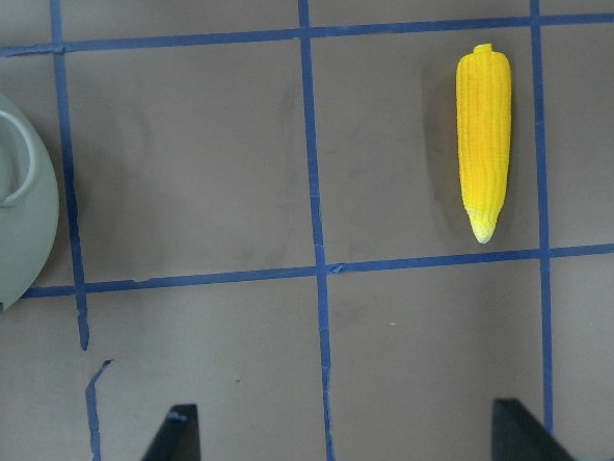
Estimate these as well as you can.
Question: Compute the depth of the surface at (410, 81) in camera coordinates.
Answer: about 48.8 cm

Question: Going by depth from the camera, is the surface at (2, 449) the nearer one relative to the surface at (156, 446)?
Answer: no

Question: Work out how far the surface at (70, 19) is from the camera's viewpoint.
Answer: about 46.8 cm

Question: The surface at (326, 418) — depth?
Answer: about 50.6 cm

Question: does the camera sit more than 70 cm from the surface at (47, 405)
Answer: no

